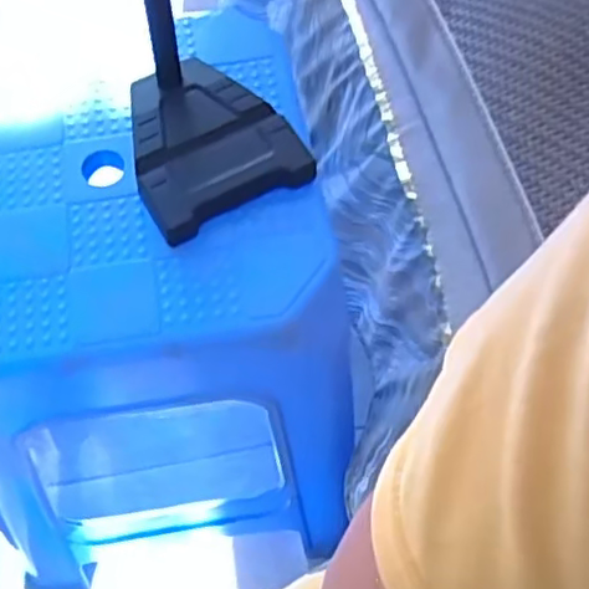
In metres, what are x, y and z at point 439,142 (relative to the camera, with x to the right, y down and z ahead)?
(0.097, -0.105, 0.540)

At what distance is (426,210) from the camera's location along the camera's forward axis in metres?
0.539

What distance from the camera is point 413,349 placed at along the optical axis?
564 mm

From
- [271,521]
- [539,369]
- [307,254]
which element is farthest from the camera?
[271,521]

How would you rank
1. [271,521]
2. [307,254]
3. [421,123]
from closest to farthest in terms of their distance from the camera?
[307,254] → [421,123] → [271,521]

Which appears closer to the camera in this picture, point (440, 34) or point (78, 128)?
point (78, 128)

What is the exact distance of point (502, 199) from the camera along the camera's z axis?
1.683ft

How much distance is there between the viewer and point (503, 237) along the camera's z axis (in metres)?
0.506

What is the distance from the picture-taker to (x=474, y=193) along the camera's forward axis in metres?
0.521

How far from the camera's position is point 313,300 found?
46.5cm

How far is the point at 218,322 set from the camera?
0.448 metres

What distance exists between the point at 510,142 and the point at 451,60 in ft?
0.248

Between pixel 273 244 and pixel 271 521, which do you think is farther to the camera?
pixel 271 521

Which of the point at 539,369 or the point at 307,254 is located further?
the point at 307,254

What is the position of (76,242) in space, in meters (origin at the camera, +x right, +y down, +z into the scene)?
(-0.138, -0.033, 0.471)

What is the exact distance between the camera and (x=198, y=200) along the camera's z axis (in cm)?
46.3

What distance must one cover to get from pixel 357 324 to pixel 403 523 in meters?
0.403

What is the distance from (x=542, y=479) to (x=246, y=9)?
633mm

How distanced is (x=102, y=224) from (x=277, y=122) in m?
0.130

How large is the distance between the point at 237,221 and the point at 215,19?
6.91 inches

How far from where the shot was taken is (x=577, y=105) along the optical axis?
0.550m

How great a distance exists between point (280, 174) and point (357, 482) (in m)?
0.250

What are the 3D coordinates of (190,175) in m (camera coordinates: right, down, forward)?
(-0.066, -0.074, 0.475)
